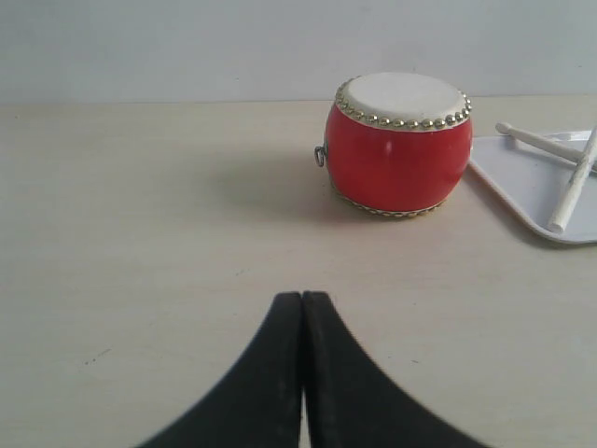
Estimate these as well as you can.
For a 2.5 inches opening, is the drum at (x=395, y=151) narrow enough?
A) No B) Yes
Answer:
A
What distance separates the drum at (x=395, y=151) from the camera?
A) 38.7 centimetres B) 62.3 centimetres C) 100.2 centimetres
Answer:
A
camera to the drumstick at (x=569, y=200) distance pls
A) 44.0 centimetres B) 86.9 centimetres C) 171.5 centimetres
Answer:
A
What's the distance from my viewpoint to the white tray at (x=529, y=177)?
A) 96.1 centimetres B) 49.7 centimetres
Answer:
B
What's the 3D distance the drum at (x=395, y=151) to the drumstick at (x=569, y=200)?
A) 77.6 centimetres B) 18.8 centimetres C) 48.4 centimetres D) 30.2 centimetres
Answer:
B
